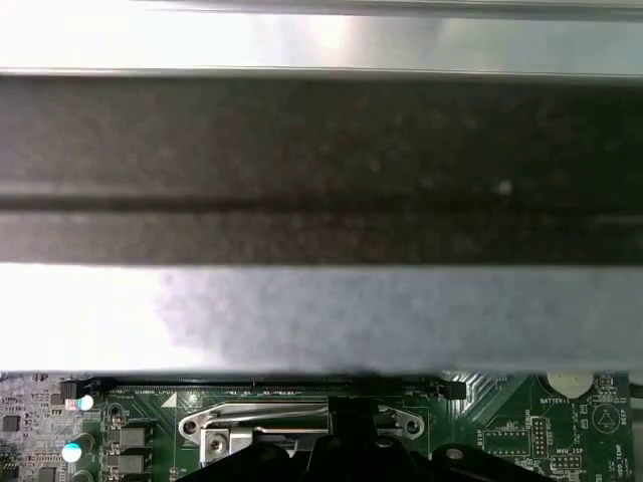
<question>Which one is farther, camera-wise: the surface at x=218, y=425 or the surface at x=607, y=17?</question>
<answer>surface at x=607, y=17</answer>
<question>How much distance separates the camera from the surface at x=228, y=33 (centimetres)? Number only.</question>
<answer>19.8</answer>
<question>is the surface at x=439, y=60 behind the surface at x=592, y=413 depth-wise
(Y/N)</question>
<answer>Y</answer>
